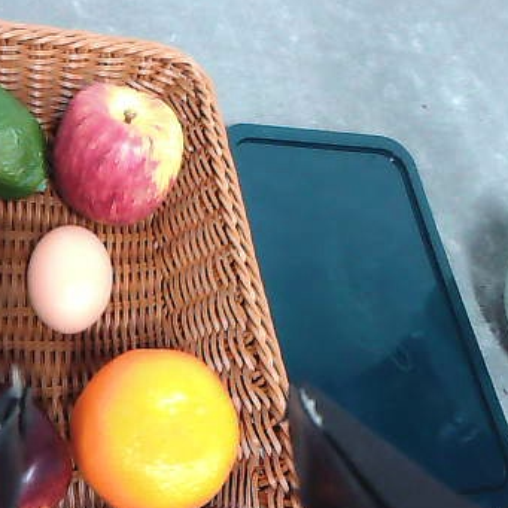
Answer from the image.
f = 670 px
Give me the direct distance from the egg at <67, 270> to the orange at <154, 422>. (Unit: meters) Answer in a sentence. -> The straight-line distance between the egg at <67, 270> and the orange at <154, 422> is 0.090m.
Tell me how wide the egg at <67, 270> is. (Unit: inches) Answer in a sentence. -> Width-wise, the egg at <67, 270> comes in at 1.7in.
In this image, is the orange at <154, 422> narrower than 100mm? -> Yes.
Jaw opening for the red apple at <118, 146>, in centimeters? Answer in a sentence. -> The width of the red apple at <118, 146> is 6.7cm.
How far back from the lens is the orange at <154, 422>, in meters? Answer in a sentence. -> The estimated depth of the orange at <154, 422> from the camera is 0.293m.
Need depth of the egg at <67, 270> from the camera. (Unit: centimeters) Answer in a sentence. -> Relative to the camera, the egg at <67, 270> sits at a depth of 33.8cm.
